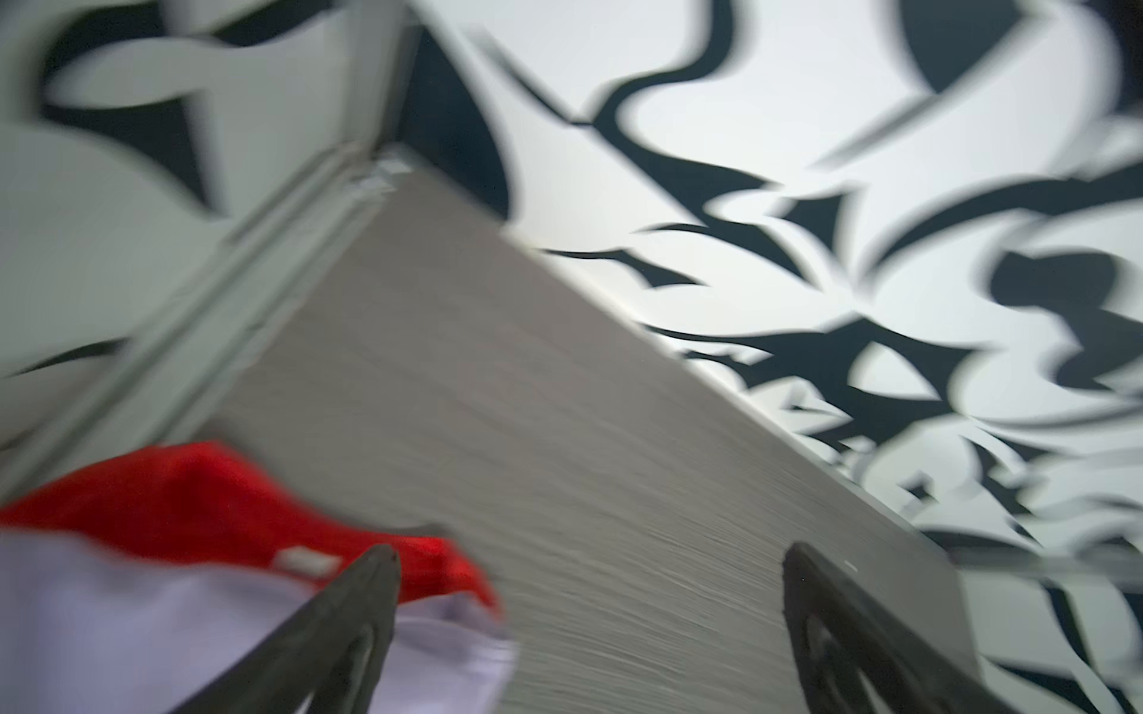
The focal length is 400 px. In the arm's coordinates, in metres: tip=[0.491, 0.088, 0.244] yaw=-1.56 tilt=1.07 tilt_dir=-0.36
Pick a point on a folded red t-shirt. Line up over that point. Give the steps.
Folded red t-shirt: at (204, 494)
Where the gripper would land: (386, 575)
Offset right in the image ≈ -0.102 m
Offset up in the image ≈ 0.037 m
Image right, in the arm's axes = (cos(yaw), sin(yaw)) = (cos(-1.56), sin(-1.56)) = (0.011, -1.000)
Image up, in the arm's axes = (-sin(yaw), cos(yaw)) = (1.000, 0.011)
Move = offset right · image right + offset up · image up = -0.102 · (0.011, -1.000) + 0.037 · (1.000, 0.011) = (0.036, 0.102) m
New position = tip + move = (0.491, 0.088) + (0.036, 0.102) = (0.527, 0.190) m
Length of the move = √(0.036² + 0.102²) = 0.108 m
Lined up to begin with (within 0.02 m)? 0.108 ≥ 0.02, so no
